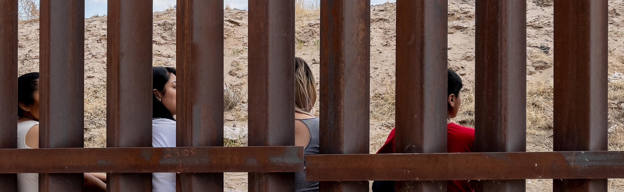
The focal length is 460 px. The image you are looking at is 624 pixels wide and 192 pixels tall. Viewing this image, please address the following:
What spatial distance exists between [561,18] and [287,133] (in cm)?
102

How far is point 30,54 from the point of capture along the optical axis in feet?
29.7

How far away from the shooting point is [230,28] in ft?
32.0

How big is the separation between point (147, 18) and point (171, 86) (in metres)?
0.75

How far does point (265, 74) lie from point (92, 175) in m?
1.06

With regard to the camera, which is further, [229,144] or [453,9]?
[453,9]

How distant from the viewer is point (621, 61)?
25.7 feet

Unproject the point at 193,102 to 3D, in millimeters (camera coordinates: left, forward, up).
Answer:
(406, 1627, -23)

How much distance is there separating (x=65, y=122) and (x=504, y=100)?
5.07 feet

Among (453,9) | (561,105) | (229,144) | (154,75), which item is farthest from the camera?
(453,9)

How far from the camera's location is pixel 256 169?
4.99ft

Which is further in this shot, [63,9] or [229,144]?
[229,144]

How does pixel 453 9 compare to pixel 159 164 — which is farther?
pixel 453 9

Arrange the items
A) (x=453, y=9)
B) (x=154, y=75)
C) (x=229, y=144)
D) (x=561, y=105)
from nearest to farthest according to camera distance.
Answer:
1. (x=561, y=105)
2. (x=154, y=75)
3. (x=229, y=144)
4. (x=453, y=9)

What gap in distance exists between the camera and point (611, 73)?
299 inches

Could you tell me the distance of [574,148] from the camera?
149cm

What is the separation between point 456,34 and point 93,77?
6.86 metres

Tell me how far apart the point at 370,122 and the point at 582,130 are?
563cm

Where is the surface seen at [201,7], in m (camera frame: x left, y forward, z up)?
(0.38, 1.65, 0.31)

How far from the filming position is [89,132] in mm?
6903

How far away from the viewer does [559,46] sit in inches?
61.2

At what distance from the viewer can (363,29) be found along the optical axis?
158 cm

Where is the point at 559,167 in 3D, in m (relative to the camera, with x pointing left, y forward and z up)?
(-0.78, 1.42, -0.22)
